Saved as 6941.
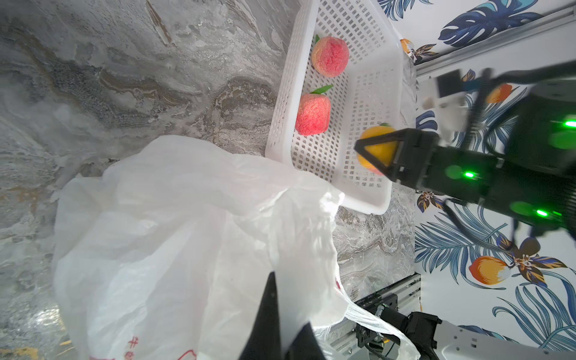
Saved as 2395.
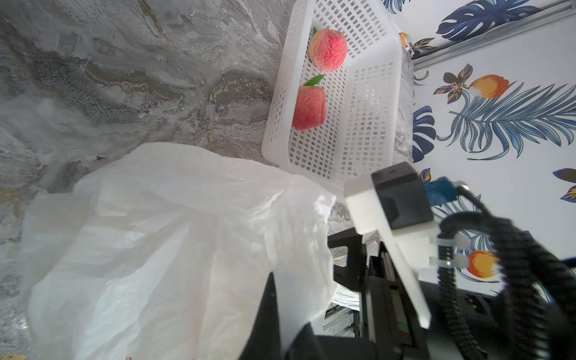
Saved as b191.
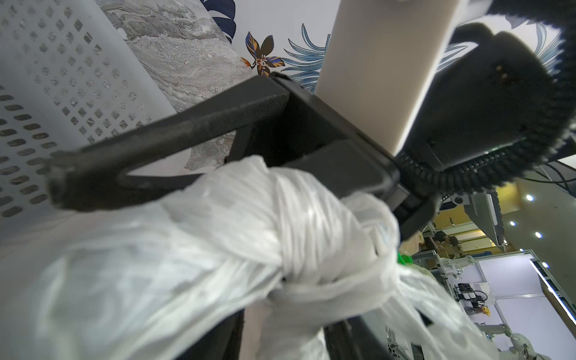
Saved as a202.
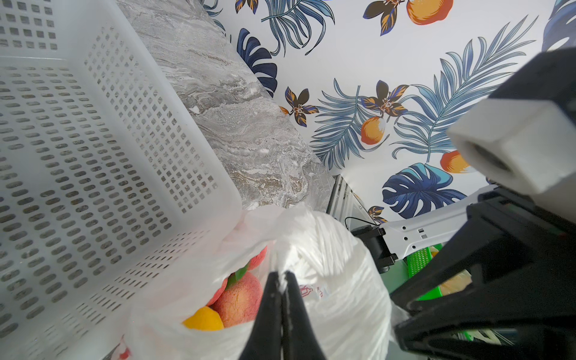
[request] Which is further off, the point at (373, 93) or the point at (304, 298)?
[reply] the point at (373, 93)
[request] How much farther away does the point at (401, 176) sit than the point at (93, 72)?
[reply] 0.395 meters
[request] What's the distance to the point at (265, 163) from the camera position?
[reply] 0.495 meters
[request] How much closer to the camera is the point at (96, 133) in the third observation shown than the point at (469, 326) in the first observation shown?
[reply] 0.428 meters
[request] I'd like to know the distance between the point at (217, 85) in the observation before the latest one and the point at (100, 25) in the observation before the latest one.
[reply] 0.276 meters
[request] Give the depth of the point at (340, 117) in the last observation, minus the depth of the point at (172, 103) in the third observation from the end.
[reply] 0.422 meters
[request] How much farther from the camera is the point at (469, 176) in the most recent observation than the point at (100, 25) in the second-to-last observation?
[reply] 0.434 meters
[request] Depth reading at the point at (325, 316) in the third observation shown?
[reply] 0.063 meters
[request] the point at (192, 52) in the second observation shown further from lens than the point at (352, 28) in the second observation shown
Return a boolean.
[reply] false
